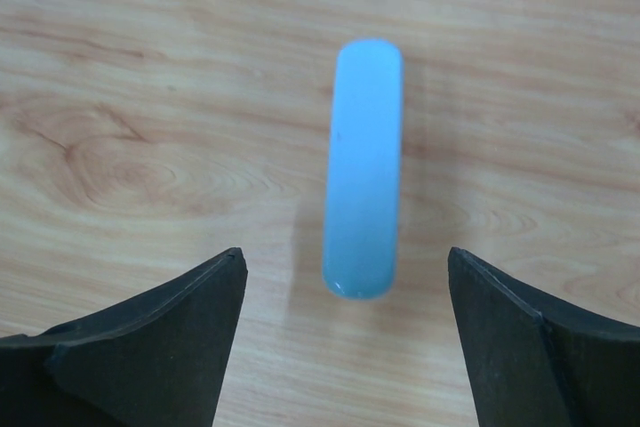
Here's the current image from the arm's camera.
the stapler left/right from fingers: Right by 12mm
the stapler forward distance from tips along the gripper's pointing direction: 26mm
